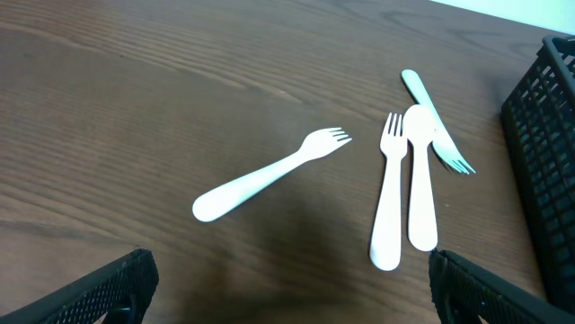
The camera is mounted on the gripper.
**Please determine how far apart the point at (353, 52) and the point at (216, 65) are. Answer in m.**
0.175

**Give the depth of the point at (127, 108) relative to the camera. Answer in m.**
0.269

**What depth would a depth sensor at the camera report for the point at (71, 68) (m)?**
0.290

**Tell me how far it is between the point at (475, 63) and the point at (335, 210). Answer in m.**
0.331

